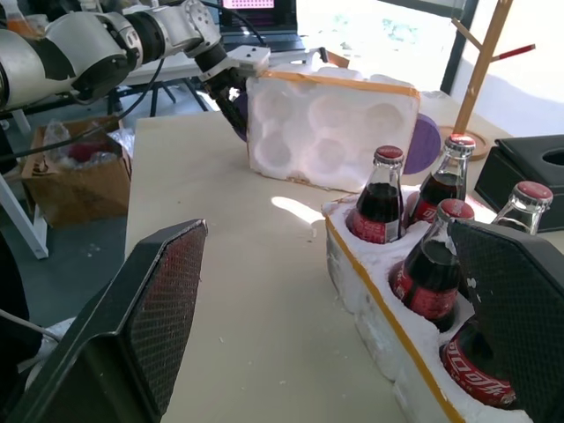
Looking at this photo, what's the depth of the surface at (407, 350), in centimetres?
~26.5 centimetres

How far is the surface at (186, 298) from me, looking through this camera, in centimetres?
~8.4 centimetres

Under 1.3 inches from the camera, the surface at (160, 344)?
no

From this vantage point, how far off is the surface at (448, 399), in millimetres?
~231 millimetres

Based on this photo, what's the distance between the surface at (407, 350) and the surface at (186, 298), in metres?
~0.234 metres

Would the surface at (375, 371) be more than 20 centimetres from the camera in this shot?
yes

